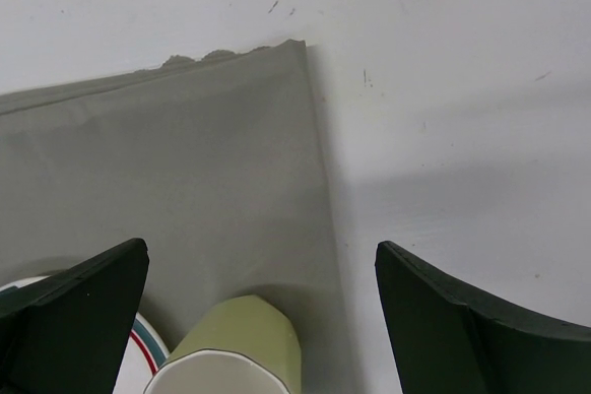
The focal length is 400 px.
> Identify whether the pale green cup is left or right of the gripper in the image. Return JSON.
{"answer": "left"}
